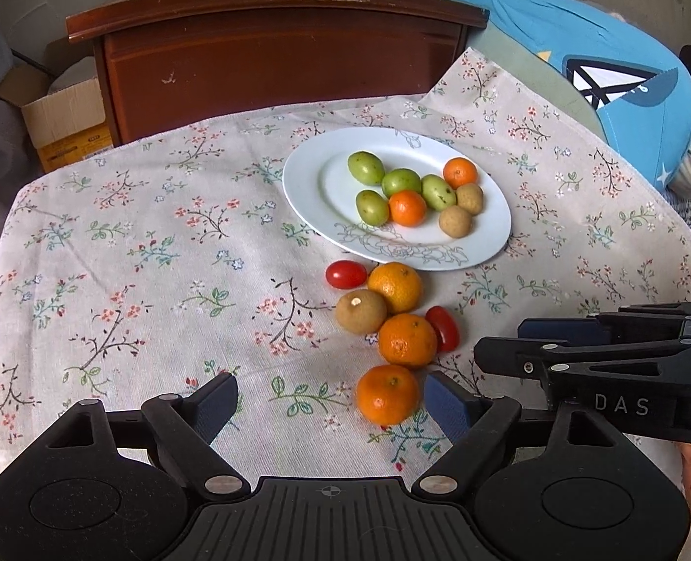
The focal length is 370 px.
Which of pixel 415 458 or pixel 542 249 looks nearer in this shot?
pixel 415 458

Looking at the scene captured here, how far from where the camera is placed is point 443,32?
0.387 m

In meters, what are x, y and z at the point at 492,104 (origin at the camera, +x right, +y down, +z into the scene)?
(0.193, -0.230, 0.411)

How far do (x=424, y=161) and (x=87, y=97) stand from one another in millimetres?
439

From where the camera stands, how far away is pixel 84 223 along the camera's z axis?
0.256 m

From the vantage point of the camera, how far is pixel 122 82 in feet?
0.910

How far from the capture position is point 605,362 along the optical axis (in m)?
0.101

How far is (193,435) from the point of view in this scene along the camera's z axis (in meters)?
0.076

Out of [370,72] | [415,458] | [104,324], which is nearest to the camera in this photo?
[415,458]

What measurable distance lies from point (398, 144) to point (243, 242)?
205 millimetres

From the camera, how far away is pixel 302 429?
180mm

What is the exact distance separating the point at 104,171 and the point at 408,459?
36.8cm

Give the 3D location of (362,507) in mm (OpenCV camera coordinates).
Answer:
(3, 39, 54)

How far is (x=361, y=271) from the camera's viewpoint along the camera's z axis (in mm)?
241

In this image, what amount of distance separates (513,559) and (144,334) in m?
0.222

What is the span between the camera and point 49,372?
169mm

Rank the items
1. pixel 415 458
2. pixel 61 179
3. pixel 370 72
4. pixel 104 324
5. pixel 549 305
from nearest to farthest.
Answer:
pixel 415 458
pixel 104 324
pixel 549 305
pixel 61 179
pixel 370 72

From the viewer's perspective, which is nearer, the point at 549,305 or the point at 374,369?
the point at 374,369

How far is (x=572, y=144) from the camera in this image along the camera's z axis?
1.097ft

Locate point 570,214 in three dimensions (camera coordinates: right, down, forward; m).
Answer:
(0.253, -0.075, 0.352)

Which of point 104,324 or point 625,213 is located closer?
point 104,324

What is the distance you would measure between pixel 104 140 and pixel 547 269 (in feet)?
1.902

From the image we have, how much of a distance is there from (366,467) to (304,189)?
0.703 ft
